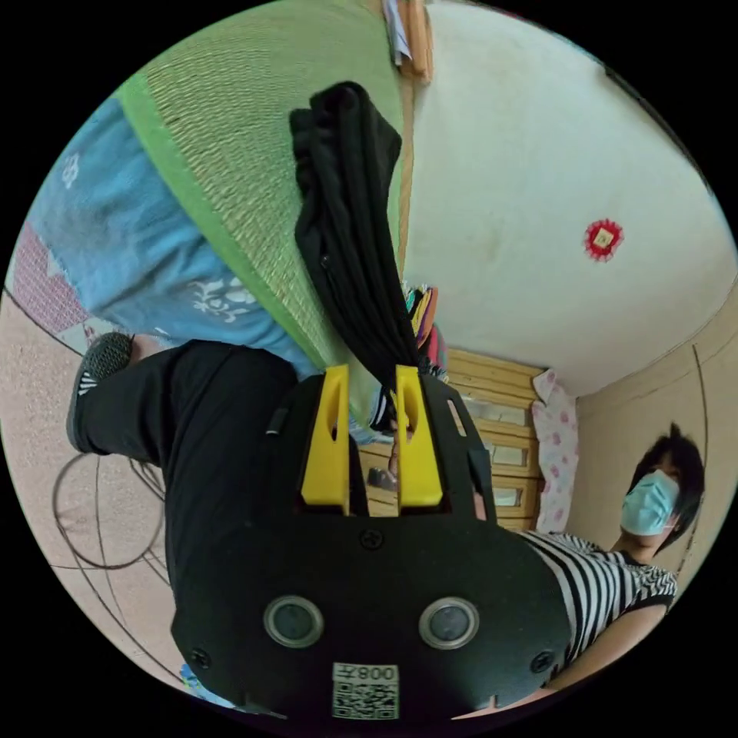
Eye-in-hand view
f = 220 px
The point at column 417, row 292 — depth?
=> about 91.5 cm
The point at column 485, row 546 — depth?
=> about 4.3 cm
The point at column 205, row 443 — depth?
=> about 15.4 cm
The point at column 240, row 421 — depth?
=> about 17.6 cm
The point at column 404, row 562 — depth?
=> about 4.1 cm
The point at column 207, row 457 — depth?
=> about 15.0 cm
